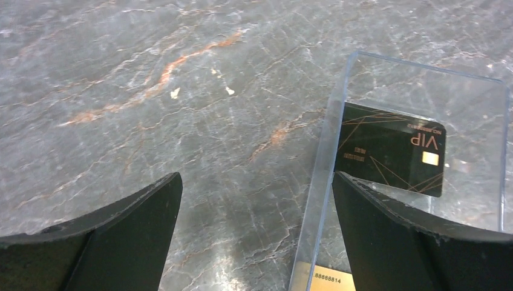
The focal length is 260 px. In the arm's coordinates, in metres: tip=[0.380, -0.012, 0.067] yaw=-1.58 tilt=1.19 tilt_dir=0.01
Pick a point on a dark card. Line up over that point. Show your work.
Dark card: pixel (391, 153)
Where the gripper would land: (262, 192)
Error right in the picture ≈ 0.099 m
Error up in the picture ≈ 0.027 m
Picture right, in the arm's axes = (cos(yaw), sin(yaw)) = (cos(-1.58), sin(-1.58)) = (-0.009, -1.000)
Picture up, in the arm's axes = (-sin(yaw), cos(yaw)) = (1.000, -0.009)
Move = error right × picture right + error up × picture up = 0.099 × (-0.009, -1.000) + 0.027 × (1.000, -0.009) = (0.026, -0.099) m
Goal = tip + move = (0.380, -0.012) + (0.026, -0.099) = (0.406, -0.111) m
Distance to move = √(0.026² + (-0.099)²) = 0.102 m
Lined up to begin with (within 0.02 m)? 0.102 ≥ 0.02, so no
